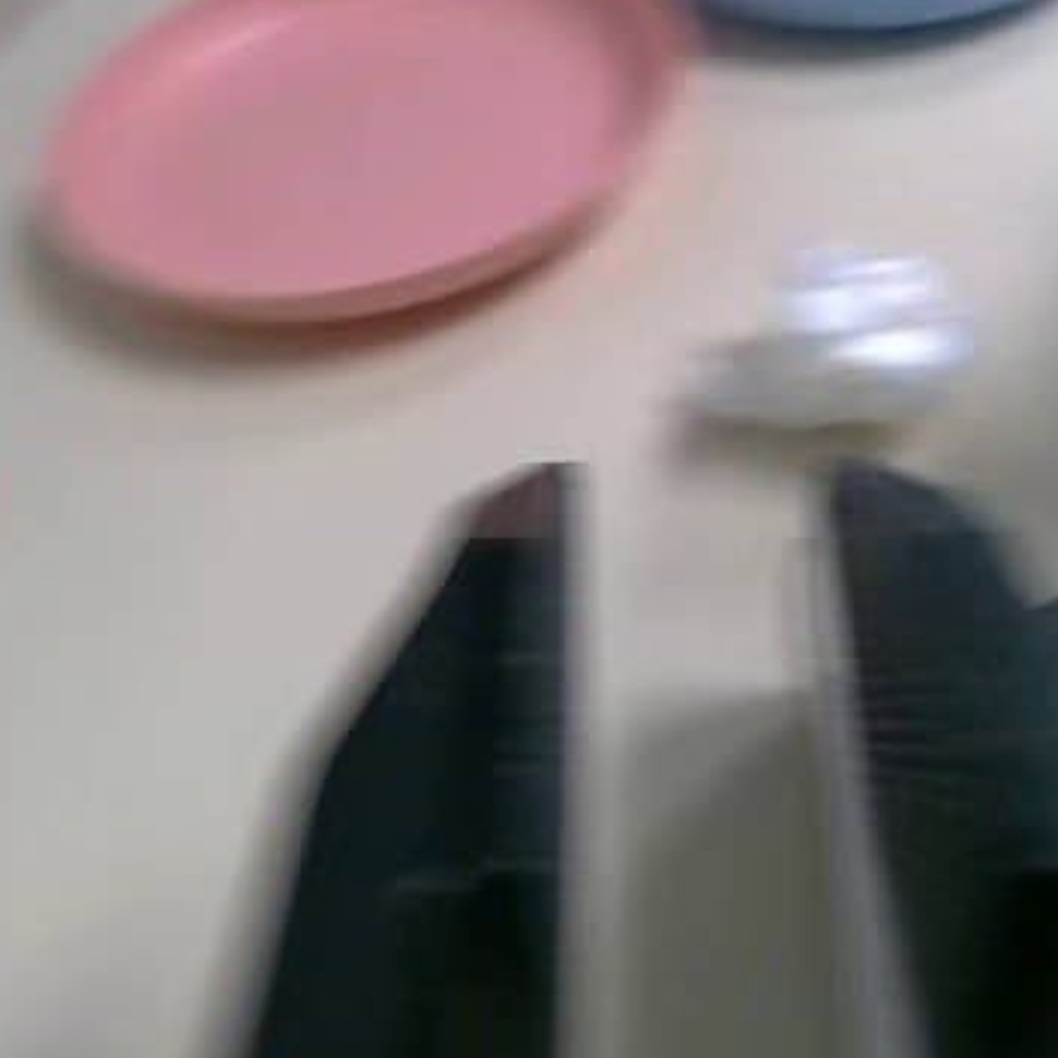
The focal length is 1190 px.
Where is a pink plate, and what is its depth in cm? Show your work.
Pixel: (365, 130)
Edge pixels: (53, 207), (686, 49)
Span in the image = sqrt((686 - 53)^2 + (207 - 49)^2) = 652 px
Actual span: about 19.0 cm
Distance = focal length * actual span / span in the image = 1190 * 19.0 / 652 = 34.7 cm
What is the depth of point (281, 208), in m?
0.348
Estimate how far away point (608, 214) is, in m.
0.331
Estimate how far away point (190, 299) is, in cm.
30.8
